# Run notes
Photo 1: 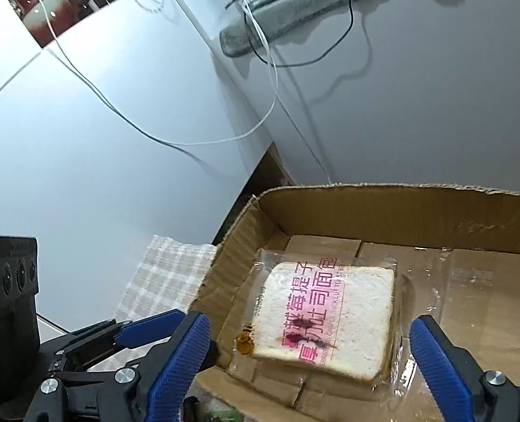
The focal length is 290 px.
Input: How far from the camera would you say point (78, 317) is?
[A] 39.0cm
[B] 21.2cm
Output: A
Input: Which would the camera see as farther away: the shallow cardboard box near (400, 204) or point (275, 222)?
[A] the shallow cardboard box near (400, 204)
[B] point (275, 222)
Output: B
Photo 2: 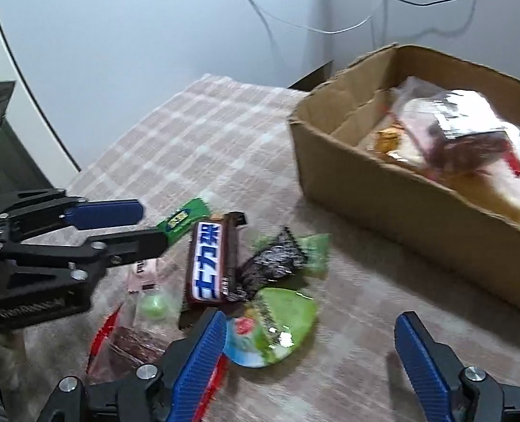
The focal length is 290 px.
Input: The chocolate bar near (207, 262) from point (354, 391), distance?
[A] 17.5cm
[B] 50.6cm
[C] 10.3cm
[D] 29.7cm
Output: C
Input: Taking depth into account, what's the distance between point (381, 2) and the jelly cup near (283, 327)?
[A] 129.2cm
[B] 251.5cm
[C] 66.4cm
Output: C
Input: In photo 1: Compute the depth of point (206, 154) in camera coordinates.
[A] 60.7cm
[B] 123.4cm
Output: A
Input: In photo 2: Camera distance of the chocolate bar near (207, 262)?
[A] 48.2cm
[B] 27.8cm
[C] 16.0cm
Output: C
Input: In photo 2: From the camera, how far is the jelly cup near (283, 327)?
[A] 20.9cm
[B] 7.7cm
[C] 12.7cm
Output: C
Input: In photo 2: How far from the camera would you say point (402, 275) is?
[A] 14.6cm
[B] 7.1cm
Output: A
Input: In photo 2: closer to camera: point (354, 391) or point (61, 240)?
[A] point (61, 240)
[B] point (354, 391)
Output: B
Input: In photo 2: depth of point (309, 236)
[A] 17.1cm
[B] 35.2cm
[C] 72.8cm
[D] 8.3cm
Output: A
